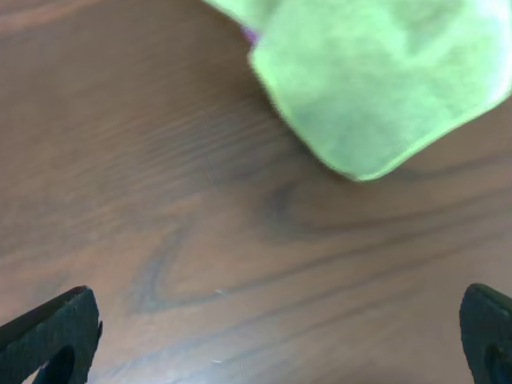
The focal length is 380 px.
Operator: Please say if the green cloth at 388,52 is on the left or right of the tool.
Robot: Right, I think.
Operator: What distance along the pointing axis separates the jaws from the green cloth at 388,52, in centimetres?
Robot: Around 20 cm forward.
